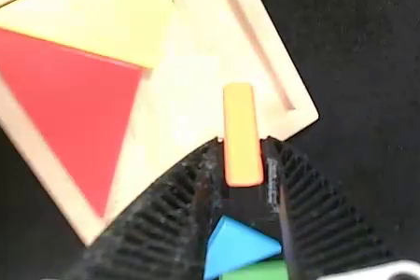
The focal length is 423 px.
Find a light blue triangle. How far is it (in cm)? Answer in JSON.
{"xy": [235, 244], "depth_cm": 21.2}
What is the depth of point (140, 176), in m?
0.200
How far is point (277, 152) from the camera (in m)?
0.127
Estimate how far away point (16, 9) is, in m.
0.171
